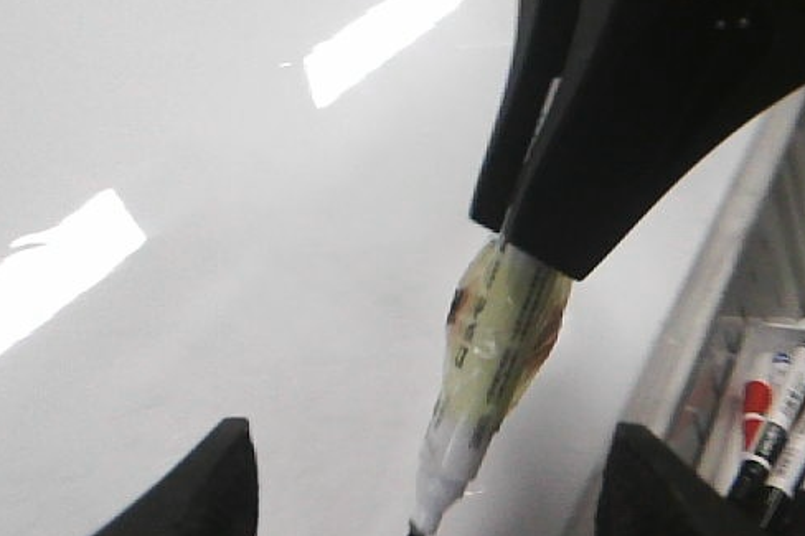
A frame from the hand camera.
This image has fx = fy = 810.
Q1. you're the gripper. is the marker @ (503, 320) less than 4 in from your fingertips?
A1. yes

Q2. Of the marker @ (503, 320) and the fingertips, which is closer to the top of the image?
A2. the marker @ (503, 320)

